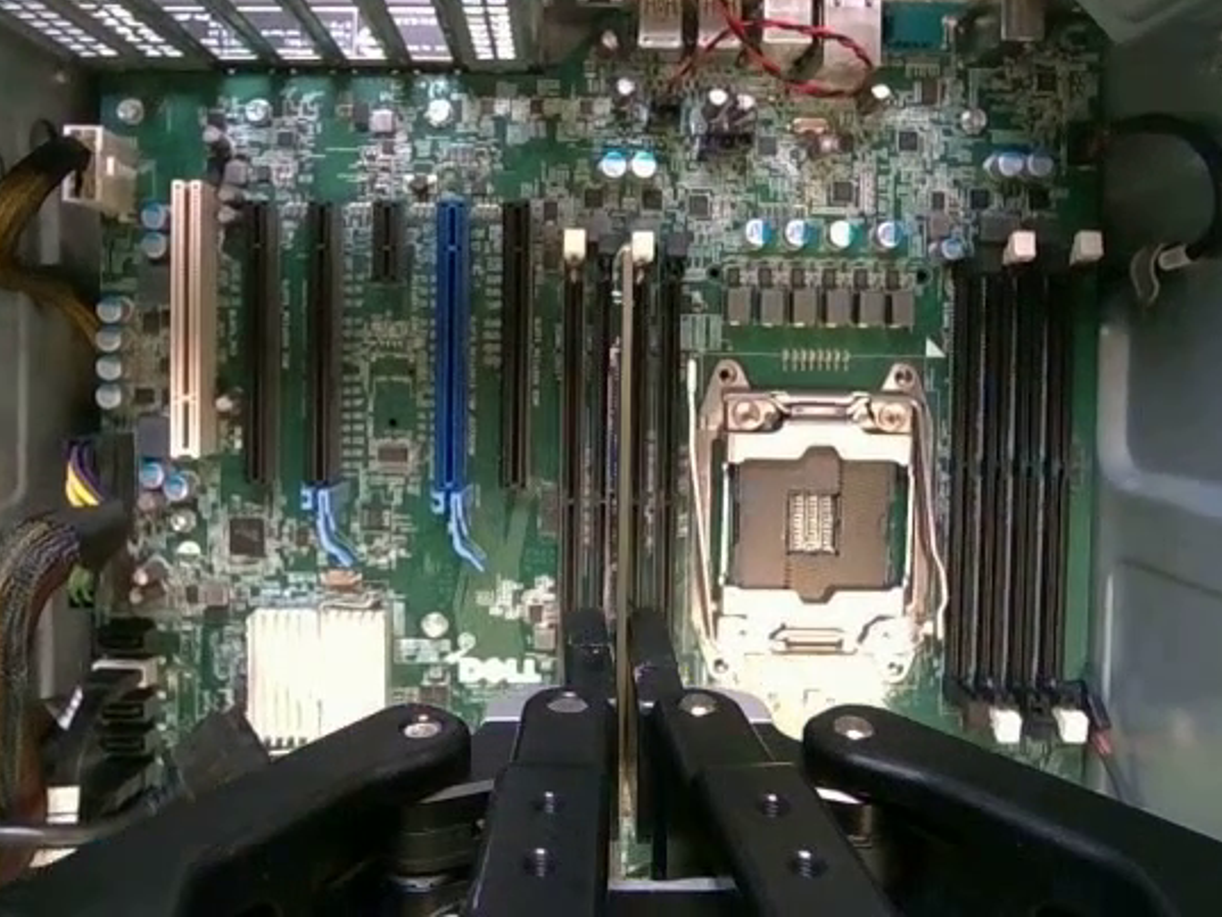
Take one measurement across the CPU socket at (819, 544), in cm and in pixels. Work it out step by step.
Real size ≈ 7.5 cm
Edge pixels: (697, 544), (931, 544)
Size in pixels = 931 - 697 = 234 px
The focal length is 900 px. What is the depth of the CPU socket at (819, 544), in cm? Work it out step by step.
Depth = focal length × real size / size in pixels = 900 × 7.5 / 234 = 28.8 cm
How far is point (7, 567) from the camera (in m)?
0.209
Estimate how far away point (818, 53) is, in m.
0.259
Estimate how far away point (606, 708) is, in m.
0.112
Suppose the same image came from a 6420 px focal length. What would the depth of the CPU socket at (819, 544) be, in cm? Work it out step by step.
Depth = focal length × real size / size in pixels = 6420 × 7.5 / 234 = 205.8 cm
